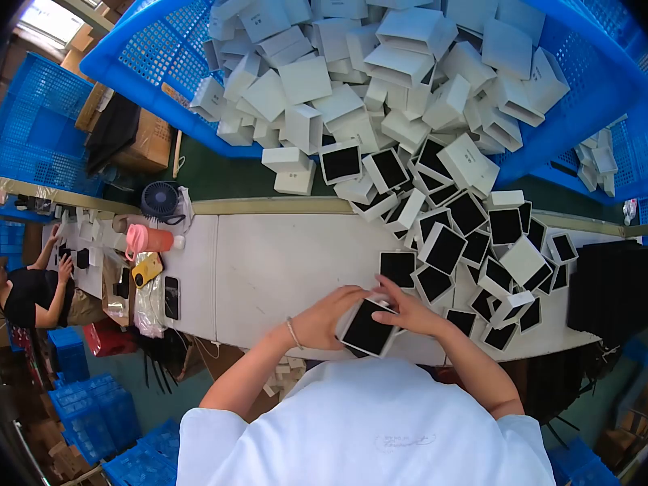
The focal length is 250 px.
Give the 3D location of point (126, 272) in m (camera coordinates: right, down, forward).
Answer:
(-0.742, 0.105, 0.711)

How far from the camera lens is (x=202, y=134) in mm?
562

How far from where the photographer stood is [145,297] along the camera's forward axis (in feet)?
2.324

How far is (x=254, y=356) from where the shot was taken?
0.353m

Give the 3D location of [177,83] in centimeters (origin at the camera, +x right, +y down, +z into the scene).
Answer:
(-32.5, -35.6, 39.6)

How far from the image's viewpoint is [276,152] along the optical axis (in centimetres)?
53.9

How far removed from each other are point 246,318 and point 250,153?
0.470 meters

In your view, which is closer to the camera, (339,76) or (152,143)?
(339,76)

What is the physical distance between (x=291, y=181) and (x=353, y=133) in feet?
0.676

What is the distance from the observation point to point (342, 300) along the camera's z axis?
392 mm

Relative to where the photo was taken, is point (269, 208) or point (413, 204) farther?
point (269, 208)

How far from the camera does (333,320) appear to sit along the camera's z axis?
1.260 ft

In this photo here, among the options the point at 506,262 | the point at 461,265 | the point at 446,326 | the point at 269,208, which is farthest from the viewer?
the point at 269,208

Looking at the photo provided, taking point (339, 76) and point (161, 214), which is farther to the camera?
point (161, 214)

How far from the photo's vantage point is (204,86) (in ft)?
1.499

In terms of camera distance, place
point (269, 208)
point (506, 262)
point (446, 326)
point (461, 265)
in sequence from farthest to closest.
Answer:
point (269, 208), point (461, 265), point (506, 262), point (446, 326)

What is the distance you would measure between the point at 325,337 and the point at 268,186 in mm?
431

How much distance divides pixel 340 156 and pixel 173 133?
67.4 cm

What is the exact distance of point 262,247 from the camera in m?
0.652

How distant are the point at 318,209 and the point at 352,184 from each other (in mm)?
109

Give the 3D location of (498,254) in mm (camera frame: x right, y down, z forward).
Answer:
(423, 25, 496)

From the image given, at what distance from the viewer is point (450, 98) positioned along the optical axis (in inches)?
12.97

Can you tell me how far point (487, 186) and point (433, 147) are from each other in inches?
5.98
